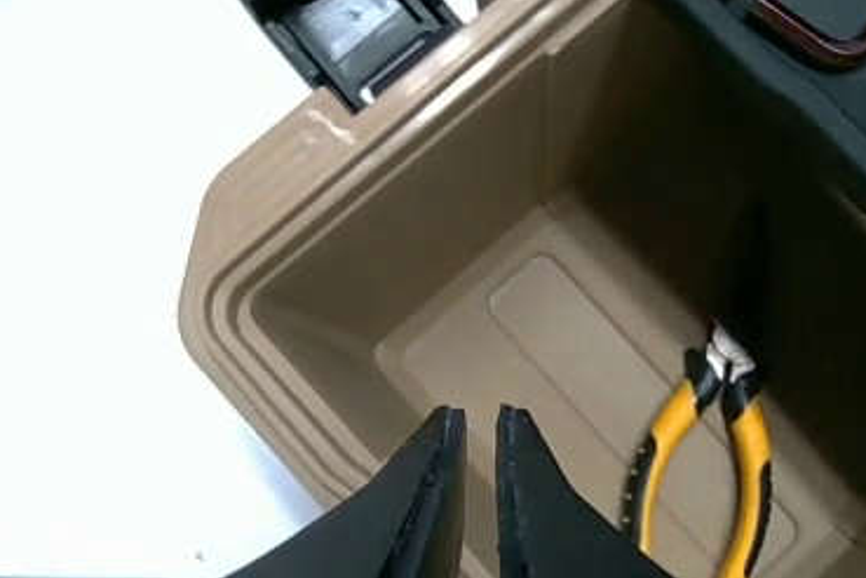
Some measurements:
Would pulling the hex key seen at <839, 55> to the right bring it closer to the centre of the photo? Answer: no
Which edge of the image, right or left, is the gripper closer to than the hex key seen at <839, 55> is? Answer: left
